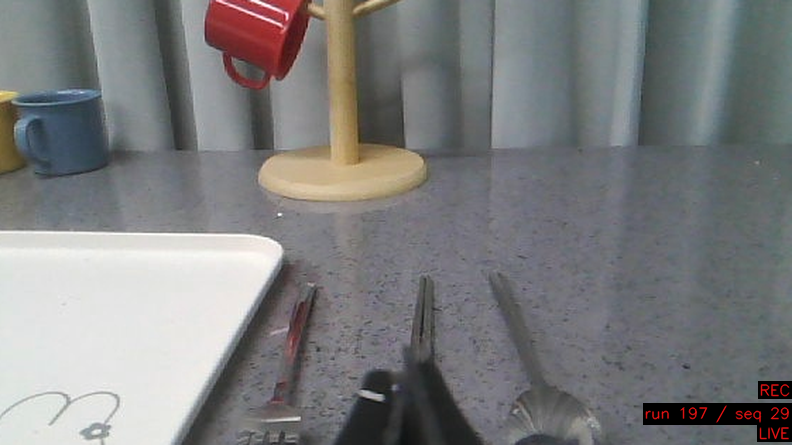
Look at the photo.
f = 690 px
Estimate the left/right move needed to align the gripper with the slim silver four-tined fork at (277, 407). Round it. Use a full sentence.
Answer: For the fingers to line up with the slim silver four-tined fork at (277, 407), the hand should shift 5 cm left.
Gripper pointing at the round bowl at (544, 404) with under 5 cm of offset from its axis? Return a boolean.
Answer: false
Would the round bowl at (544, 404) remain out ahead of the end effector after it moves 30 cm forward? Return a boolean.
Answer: false
